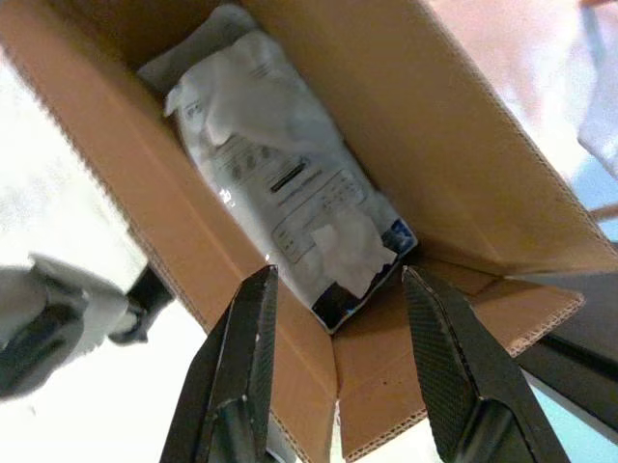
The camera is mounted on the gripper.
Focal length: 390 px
true width of the white tissue near x=349, y=243 (cm) = 7.1
3D dist the white tissue near x=349, y=243 to the white plastic packet near x=266, y=149 (cm) = 13.1
